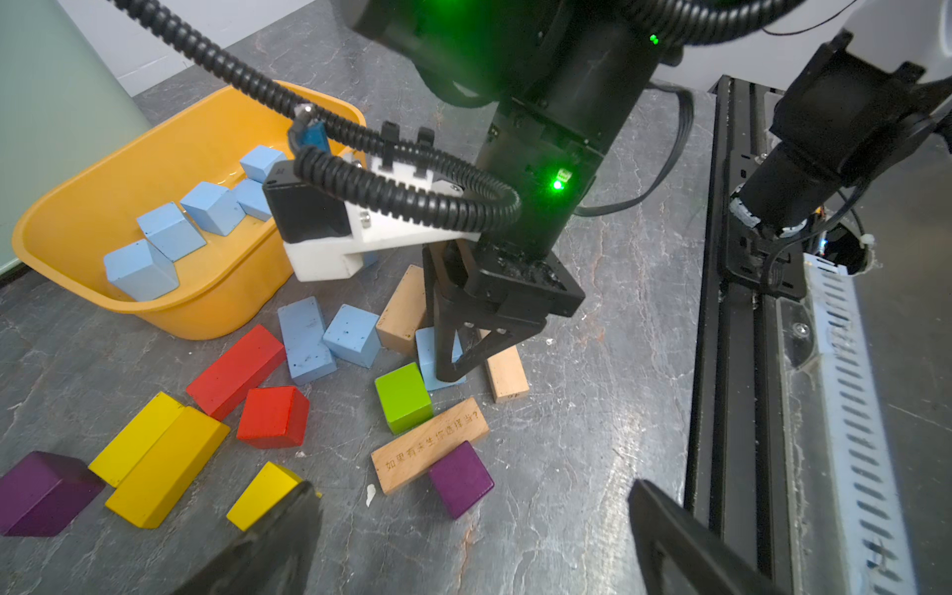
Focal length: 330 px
From the camera's view, which side of the yellow brick at (x=156, y=482) should I push, right or left, to slide it away from the green cube at (x=404, y=397)?
[A] right [B] left
Answer: A
If the yellow brick at (x=156, y=482) and the green cube at (x=404, y=397) were packed in a box in reverse order from how the photo shows them, which side would the green cube at (x=404, y=397) be on, left or right?
[A] right [B] left
Answer: B
